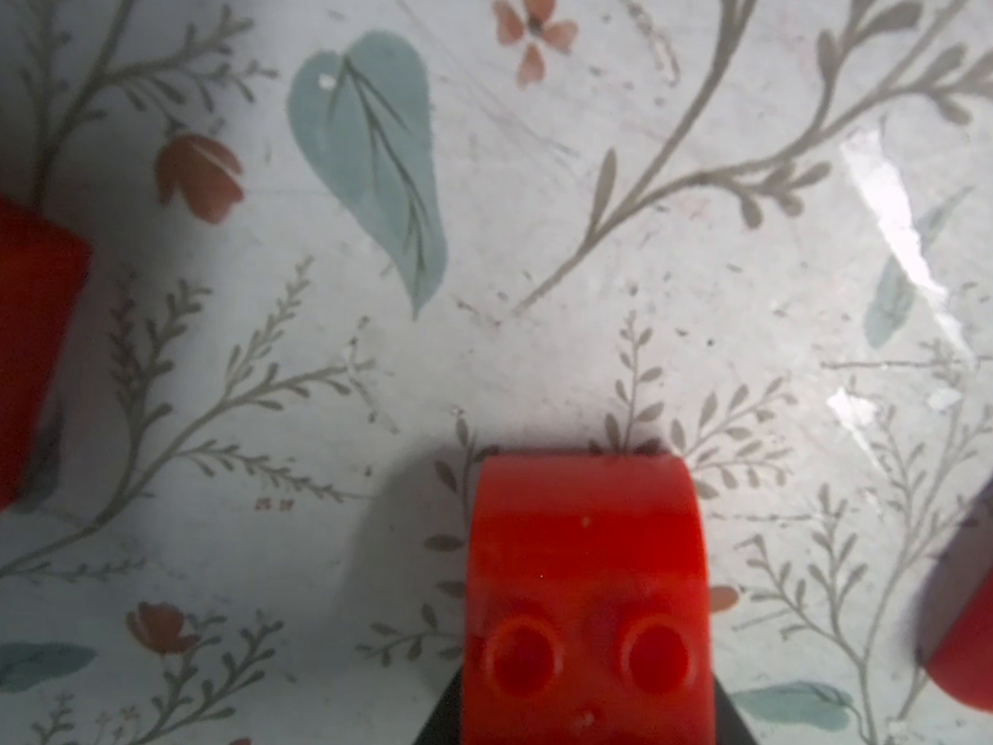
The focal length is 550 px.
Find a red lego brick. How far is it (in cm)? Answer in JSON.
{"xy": [585, 567], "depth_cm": 7.1}
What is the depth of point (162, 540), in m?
0.096
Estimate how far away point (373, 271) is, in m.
0.082
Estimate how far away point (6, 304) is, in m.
0.070
